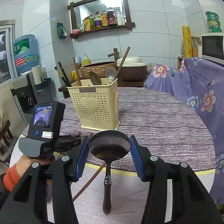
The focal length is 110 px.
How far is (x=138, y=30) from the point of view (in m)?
0.904

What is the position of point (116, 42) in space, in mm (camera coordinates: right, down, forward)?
(58, -790, 1025)

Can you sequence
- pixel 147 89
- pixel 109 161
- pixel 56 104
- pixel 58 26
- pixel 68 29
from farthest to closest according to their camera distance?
1. pixel 68 29
2. pixel 58 26
3. pixel 147 89
4. pixel 56 104
5. pixel 109 161

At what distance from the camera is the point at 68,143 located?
188 mm

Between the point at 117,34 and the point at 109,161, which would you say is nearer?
the point at 109,161

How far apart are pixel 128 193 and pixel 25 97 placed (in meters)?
1.157

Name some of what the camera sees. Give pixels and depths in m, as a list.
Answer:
- big spoon (109, 146): 0.099 m

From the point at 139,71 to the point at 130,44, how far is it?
548 millimetres

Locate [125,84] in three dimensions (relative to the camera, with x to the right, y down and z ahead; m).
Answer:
(0.108, -0.210, 0.802)

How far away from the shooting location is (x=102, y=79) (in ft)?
1.032

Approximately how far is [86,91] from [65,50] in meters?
1.054

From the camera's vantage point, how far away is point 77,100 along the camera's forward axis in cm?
30.2

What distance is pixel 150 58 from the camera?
1.058 meters

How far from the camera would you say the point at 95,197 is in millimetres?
161

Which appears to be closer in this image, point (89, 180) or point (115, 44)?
point (89, 180)

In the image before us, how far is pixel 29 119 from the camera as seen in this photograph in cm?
92.8

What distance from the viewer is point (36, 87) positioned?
0.778 meters

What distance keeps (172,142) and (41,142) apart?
308 mm
